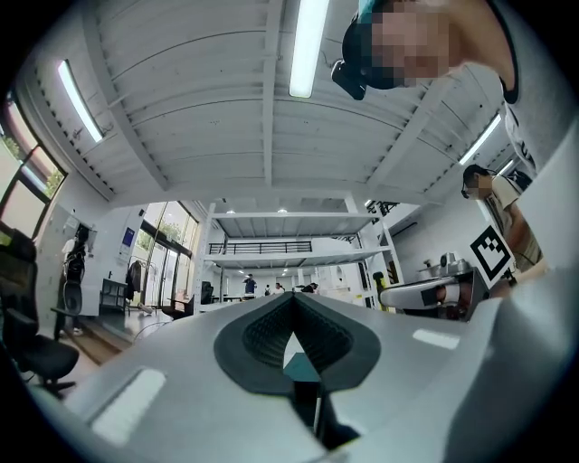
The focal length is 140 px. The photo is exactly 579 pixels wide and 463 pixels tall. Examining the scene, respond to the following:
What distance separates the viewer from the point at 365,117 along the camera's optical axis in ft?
4.271

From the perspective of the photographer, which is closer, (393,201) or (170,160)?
(170,160)

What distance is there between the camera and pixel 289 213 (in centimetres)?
136.1

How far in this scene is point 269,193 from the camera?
2169 mm

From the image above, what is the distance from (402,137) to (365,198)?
1.204 m

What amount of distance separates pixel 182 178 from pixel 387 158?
137.12 inches

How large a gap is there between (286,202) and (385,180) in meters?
3.462

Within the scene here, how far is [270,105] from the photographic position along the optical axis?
105.0cm

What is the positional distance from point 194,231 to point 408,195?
332.58 inches

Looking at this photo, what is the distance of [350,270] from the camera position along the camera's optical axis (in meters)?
3.996

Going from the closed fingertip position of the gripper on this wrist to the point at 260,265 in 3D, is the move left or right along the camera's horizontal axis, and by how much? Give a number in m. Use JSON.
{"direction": "left", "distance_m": 0.366}

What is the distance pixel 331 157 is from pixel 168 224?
5.629 meters

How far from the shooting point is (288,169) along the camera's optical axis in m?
2.076

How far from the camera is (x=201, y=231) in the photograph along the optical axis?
6.212 metres

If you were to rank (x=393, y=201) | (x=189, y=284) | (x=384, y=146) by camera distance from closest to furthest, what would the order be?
(x=384, y=146), (x=393, y=201), (x=189, y=284)

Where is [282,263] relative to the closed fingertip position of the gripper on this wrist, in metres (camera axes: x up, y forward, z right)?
(-0.333, 1.425, -0.101)

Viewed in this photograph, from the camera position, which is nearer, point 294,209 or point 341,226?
point 341,226

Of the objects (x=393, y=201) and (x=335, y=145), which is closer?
(x=335, y=145)

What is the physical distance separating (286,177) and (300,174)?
253mm

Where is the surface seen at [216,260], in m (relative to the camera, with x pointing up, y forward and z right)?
(-0.278, 1.121, -0.665)

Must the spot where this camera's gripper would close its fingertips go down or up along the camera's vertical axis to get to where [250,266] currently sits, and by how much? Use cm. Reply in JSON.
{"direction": "down", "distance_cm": 38.0}

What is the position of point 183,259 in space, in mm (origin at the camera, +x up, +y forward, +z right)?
(-1307, 4964, -4681)

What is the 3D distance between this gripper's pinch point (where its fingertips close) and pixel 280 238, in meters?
1.776

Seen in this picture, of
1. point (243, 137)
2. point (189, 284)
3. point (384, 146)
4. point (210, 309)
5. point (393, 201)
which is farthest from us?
point (189, 284)

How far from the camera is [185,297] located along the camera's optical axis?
4.577 m

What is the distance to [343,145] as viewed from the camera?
5.624ft

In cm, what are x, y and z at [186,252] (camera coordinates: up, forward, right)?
(-101.3, 517.1, -462.6)
